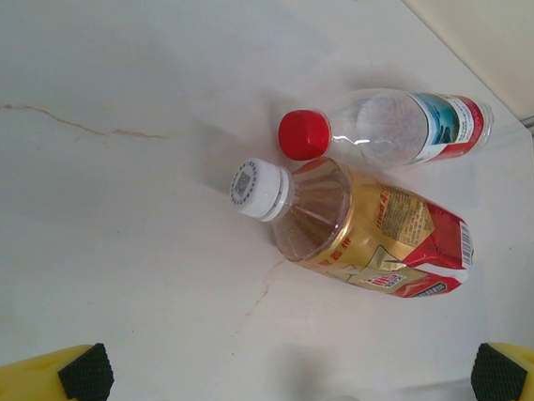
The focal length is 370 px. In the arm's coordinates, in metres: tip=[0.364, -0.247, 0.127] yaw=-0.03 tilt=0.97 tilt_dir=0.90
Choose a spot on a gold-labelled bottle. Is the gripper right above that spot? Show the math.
Gold-labelled bottle: pixel (358, 225)
Where the gripper would land: (136, 347)
Offset right in the image: about 0.090 m
Offset up in the image: about 0.062 m
Image right, in the arm's axes = (cos(yaw), sin(yaw)) = (cos(-0.03), sin(-0.03)) = (1.000, -0.030)
Image up, in the arm's axes = (-sin(yaw), cos(yaw)) = (0.030, 1.000)
Move = offset right * image right + offset up * image up = 0.090 * (1.000, -0.030) + 0.062 * (0.030, 1.000) = (0.092, 0.059) m
Target = tip + move = (0.364, -0.247) + (0.092, 0.059) = (0.456, -0.188) m
Length of the move = sqrt(0.092^2 + 0.059^2) = 0.109 m
Lined up (within 0.02 m)? 0.109 >= 0.02, so no
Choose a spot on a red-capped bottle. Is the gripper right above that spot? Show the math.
Red-capped bottle: pixel (395, 127)
Where the gripper would land: (136, 347)
Offset right in the image: about 0.141 m
Offset up in the image: about 0.142 m
Image right, in the arm's axes = (cos(yaw), sin(yaw)) = (cos(-0.03), sin(-0.03)) = (1.000, -0.030)
Image up, in the arm's axes = (-sin(yaw), cos(yaw)) = (0.030, 1.000)
Move = offset right * image right + offset up * image up = 0.141 * (1.000, -0.030) + 0.142 * (0.030, 1.000) = (0.145, 0.138) m
Target = tip + move = (0.364, -0.247) + (0.145, 0.138) = (0.509, -0.109) m
Length of the move = sqrt(0.145^2 + 0.138^2) = 0.200 m
Lined up (within 0.02 m)? 0.200 >= 0.02, so no
